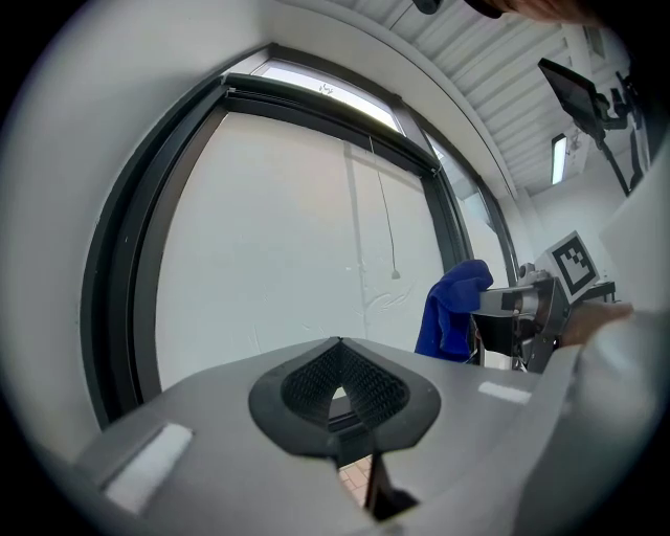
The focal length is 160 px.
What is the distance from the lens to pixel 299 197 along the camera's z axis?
34.1 centimetres

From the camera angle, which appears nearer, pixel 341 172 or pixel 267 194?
pixel 267 194

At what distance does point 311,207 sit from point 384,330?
0.34m

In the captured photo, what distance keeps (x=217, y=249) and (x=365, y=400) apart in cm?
30.1

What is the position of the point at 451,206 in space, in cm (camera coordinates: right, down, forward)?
(46.6, -22.6, 53.3)

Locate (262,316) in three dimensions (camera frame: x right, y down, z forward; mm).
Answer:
(-127, 93, 249)

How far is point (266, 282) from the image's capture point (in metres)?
0.27

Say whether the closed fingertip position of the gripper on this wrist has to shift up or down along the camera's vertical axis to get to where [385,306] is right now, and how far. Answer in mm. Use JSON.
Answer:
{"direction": "down", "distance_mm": 53}

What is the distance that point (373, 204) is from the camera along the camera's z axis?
44.2 cm

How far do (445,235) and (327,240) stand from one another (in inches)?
19.14

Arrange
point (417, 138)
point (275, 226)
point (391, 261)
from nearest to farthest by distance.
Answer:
point (275, 226)
point (391, 261)
point (417, 138)

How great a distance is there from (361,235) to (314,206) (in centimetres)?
13.5

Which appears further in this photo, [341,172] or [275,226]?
[341,172]

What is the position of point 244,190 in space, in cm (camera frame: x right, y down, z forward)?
(-19.3, -15.3, 28.8)

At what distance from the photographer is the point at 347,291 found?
33.2cm

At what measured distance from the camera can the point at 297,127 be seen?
400mm

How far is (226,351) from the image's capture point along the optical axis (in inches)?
8.17

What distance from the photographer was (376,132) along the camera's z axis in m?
0.43

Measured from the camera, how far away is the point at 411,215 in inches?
20.64

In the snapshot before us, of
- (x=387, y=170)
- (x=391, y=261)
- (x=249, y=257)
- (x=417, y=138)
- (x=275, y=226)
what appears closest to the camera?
(x=249, y=257)

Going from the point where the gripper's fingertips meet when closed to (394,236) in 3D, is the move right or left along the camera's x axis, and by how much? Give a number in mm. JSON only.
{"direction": "right", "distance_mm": 164}

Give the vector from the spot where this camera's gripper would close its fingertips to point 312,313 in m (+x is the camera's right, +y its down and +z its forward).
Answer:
(-0.053, 0.043, 0.179)

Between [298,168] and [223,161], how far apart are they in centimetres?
18.3

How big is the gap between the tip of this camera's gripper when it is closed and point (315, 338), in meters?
0.20

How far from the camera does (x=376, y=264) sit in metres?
0.39

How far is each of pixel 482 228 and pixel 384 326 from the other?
1.33 meters

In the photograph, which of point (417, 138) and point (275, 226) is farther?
point (417, 138)
